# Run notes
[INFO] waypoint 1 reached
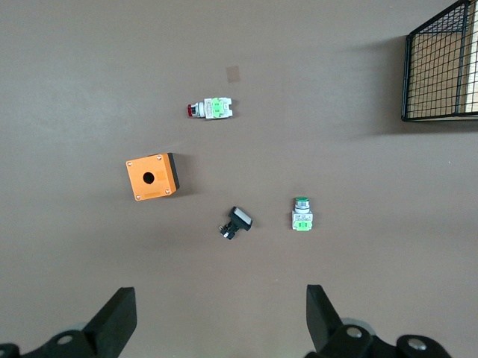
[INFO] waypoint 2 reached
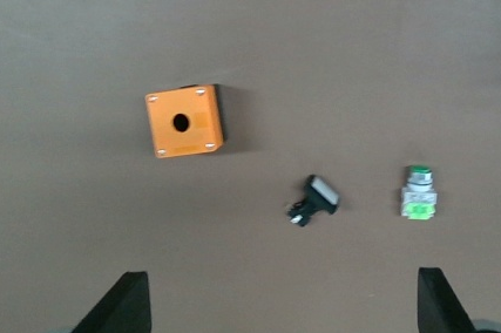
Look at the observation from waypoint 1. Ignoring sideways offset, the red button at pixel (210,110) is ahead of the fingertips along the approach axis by 0.391 m.
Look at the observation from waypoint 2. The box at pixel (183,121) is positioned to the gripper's left.
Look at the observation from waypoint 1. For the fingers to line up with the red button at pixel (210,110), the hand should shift 0.048 m left.
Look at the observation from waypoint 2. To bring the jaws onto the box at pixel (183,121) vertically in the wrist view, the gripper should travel 0.015 m up.
